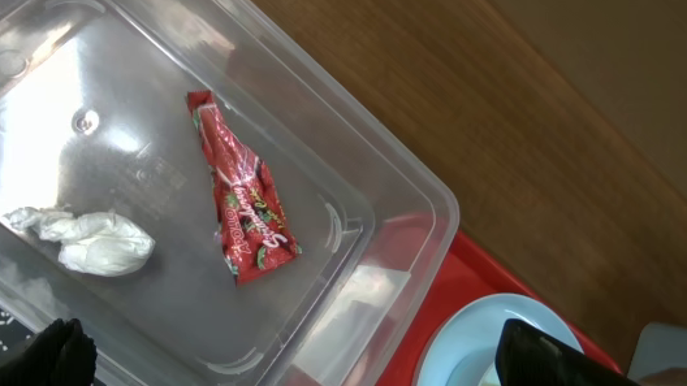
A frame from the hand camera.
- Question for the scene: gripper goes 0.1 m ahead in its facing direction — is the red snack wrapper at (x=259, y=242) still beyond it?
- yes
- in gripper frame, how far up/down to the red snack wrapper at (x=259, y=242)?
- 0.090 m down
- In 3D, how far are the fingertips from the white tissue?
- 0.187 m
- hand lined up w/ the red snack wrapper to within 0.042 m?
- no
